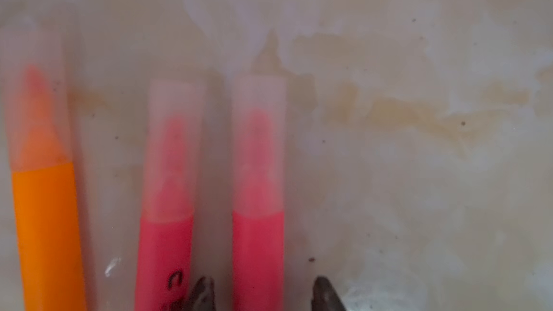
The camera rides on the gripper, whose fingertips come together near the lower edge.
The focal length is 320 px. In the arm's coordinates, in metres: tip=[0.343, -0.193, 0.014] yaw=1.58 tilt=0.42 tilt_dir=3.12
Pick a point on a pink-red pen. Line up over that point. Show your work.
Pink-red pen: pixel (258, 99)
Spot straight below the gripper: (258, 298)
Offset right in the picture ≈ 0.000 m
Offset up in the picture ≈ 0.054 m
Picture right, in the arm's axes = (cos(yaw), sin(yaw)) = (cos(1.58), sin(1.58)) = (-0.009, 1.000)
Picture up, in the arm's axes = (-sin(yaw), cos(yaw)) = (-1.000, -0.009)
Move = offset right * picture right + offset up * picture up = 0.000 * (-0.009, 1.000) + 0.054 * (-1.000, -0.009) = (-0.054, 0.000) m
New position = tip + move = (0.343, -0.193) + (-0.054, 0.000) = (0.289, -0.193) m
Distance to move = sqrt((-0.054)^2 + 0.000^2) = 0.054 m
Lined up before moving (within 0.02 m)? 0.054 >= 0.02, so no
